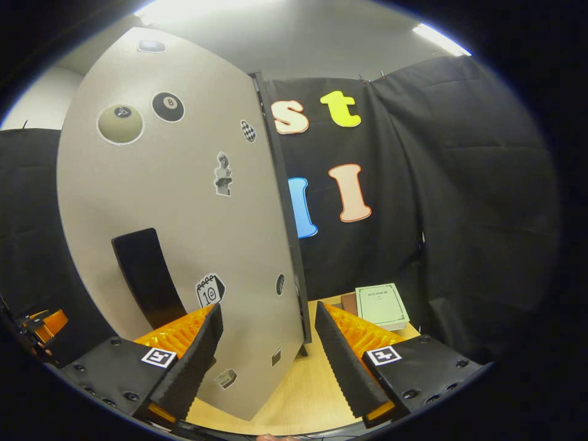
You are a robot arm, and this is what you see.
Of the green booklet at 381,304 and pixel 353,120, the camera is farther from pixel 353,120.
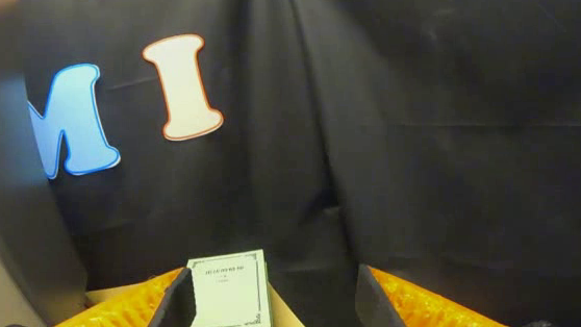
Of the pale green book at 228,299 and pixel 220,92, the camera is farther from pixel 220,92.
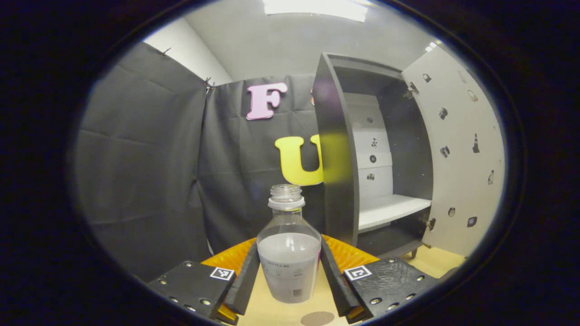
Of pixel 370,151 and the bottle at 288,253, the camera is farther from pixel 370,151.
